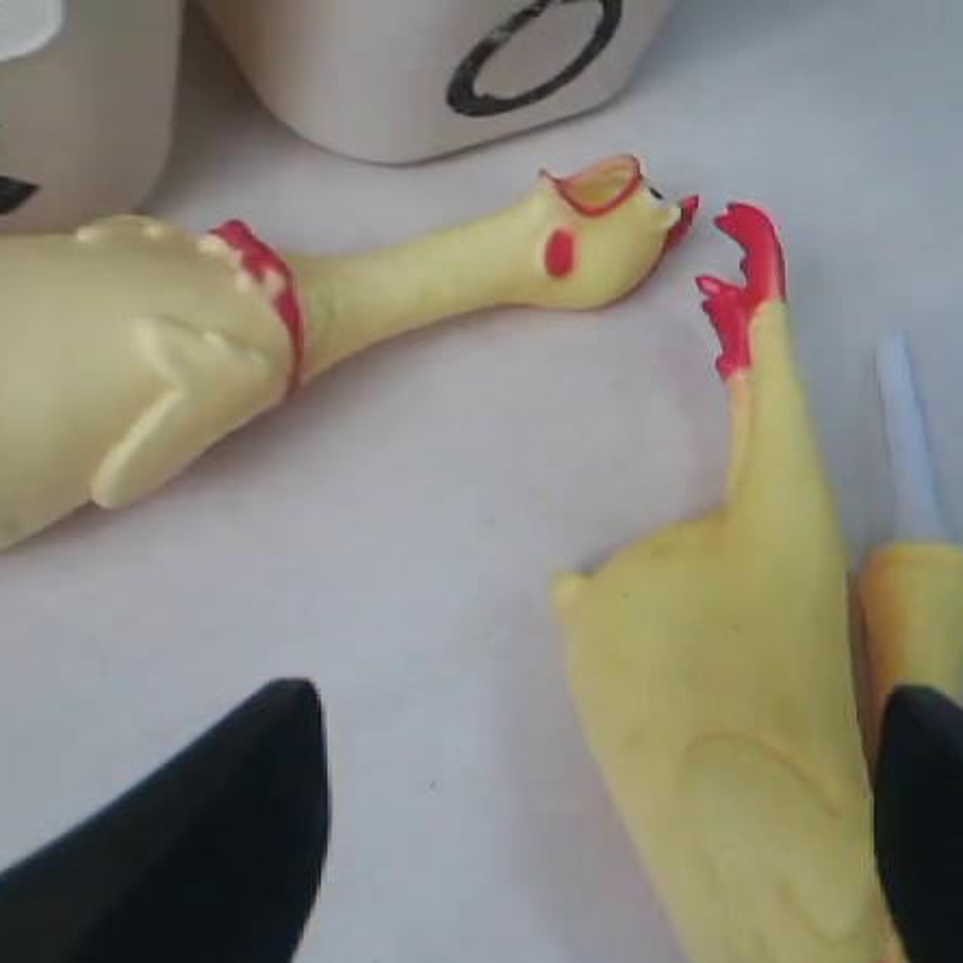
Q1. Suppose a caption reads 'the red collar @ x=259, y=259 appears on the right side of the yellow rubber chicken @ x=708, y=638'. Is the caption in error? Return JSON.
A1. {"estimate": "yes"}

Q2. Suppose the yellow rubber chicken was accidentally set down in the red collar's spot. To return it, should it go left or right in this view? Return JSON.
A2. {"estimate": "right"}

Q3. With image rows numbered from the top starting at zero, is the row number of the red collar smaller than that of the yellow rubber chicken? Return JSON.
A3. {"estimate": "yes"}

